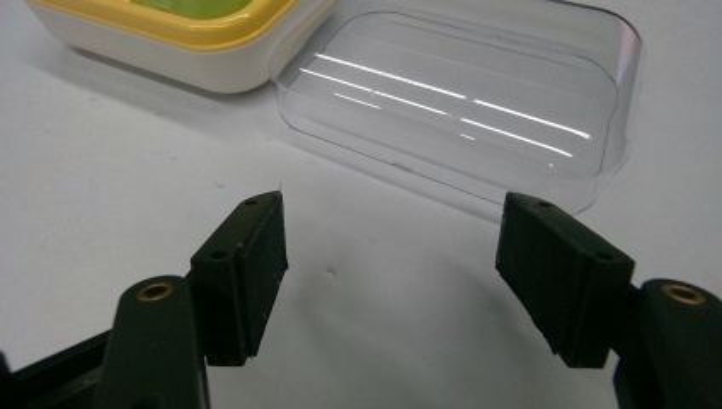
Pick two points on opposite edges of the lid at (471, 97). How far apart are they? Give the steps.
Real span ≈ 14.8 cm
Endpoints: (273, 76), (627, 114)
Span in the image = √((627 − 273)² + (114 − 76)²) = 356 px
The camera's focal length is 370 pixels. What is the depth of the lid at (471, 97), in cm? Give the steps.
Distance from the camera = focal length × real span ÷ span in the image = 370 × 14.8 ÷ 356 = 15.4 cm
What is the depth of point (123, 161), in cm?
14.6
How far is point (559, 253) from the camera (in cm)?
7.4
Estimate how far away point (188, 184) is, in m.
0.14
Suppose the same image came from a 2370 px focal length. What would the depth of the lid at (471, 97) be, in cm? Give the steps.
Distance from the camera = focal length × real span ÷ span in the image = 2370 × 14.8 ÷ 356 = 98.5 cm
